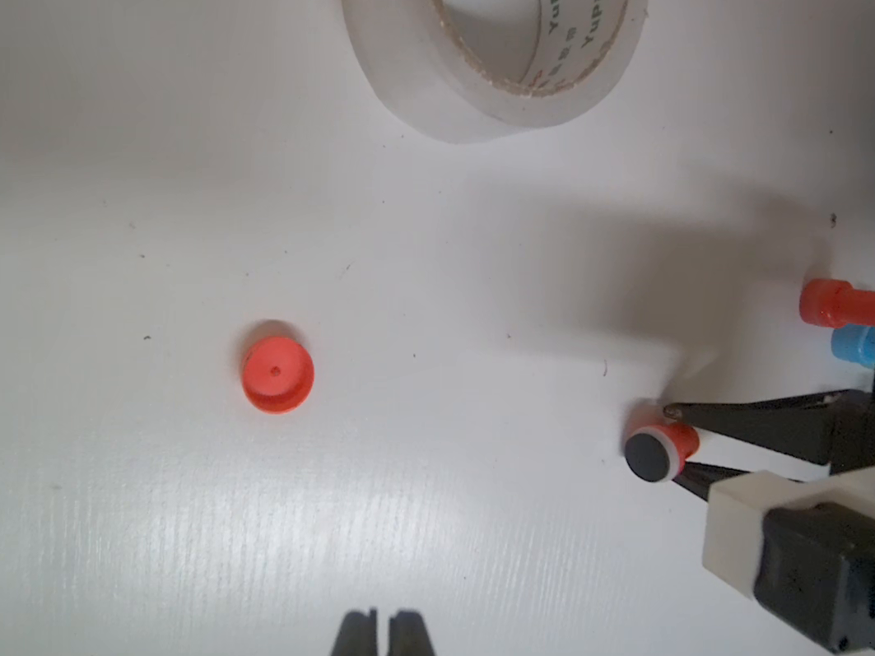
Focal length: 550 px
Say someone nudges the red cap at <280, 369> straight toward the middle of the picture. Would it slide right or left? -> right
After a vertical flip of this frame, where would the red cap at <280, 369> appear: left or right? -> left
